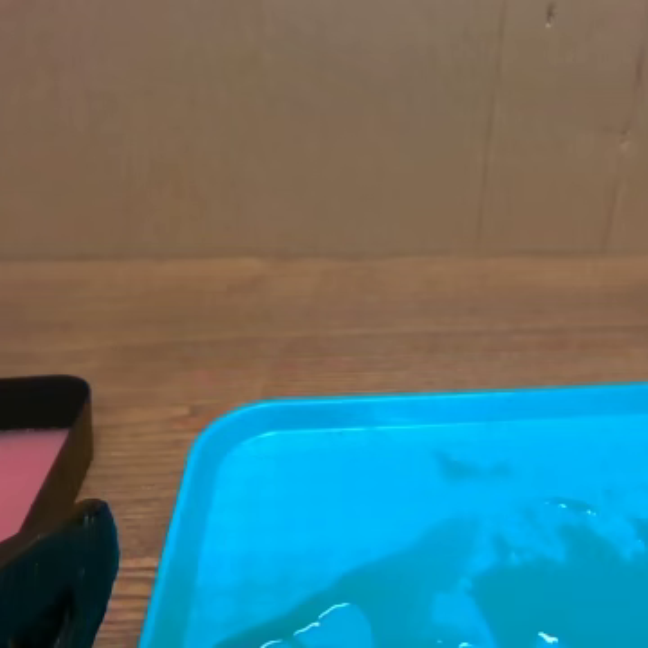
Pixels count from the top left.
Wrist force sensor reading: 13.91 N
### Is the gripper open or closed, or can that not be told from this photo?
It can't be told from this view.

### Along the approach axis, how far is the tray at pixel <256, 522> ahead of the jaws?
6.2 inches

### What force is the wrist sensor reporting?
13.91 N

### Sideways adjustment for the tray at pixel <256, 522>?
left 2.9 inches

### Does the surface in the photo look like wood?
Yes, it has a brown wood grain.

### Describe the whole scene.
A bright blue tray with wet-looking patches lies on a brown wood-grain surface. At the left edge there is part of a black-rimmed object with a pink inside, and a dark object below it. A plain brownish panel fills the background.

